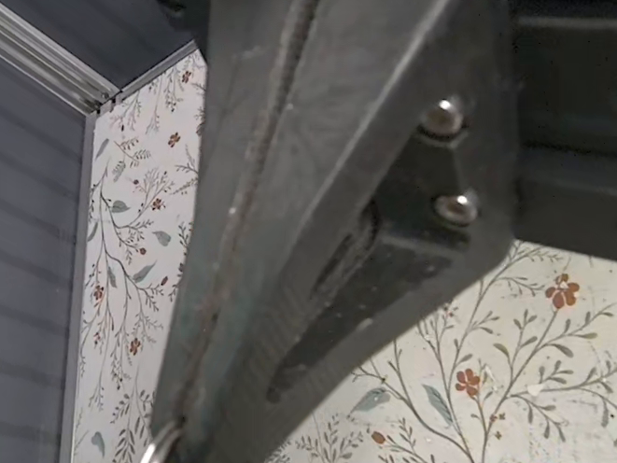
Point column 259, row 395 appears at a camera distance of 9 cm.
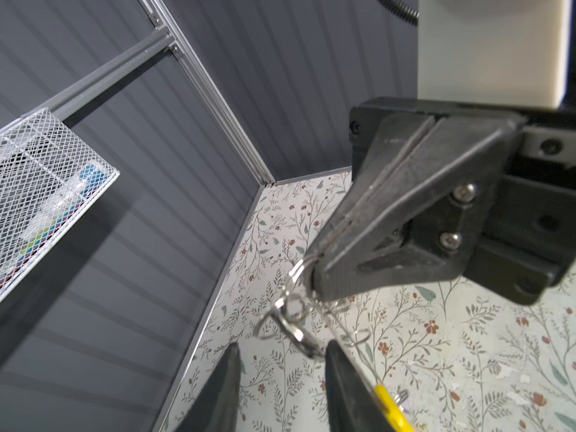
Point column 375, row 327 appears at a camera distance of 40 cm.
